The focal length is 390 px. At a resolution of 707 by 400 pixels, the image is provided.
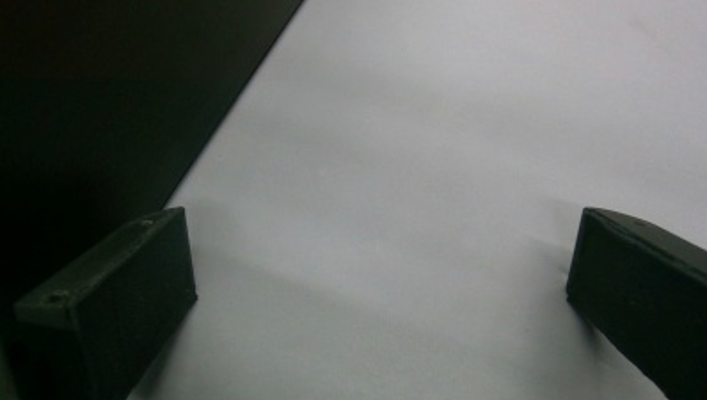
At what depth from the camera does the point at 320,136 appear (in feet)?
0.44

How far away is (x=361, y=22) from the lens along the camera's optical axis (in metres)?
0.16

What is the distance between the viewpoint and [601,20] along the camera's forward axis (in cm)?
15.6

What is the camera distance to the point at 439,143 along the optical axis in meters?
0.13

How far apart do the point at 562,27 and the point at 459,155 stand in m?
0.08

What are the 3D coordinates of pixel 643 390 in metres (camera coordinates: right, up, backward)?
(0.065, -0.042, -0.087)

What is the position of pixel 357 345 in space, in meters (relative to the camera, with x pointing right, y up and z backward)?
(0.001, -0.040, -0.107)

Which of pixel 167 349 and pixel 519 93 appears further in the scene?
pixel 519 93

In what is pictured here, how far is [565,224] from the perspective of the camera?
122mm

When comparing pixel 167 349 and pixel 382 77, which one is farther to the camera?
pixel 382 77

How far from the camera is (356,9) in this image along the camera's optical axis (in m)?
0.16

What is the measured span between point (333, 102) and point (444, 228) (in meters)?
0.06

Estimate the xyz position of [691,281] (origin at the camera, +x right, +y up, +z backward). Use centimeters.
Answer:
(5.8, -1.4, -6.7)

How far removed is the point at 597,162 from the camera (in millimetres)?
130

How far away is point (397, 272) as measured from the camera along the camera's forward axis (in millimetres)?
115

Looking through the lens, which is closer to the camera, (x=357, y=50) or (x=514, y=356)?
(x=514, y=356)

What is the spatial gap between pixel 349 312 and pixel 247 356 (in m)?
0.03

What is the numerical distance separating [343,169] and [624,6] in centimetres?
13.8

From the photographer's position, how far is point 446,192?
12.5 cm

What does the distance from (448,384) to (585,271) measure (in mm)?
45

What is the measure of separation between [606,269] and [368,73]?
0.331ft
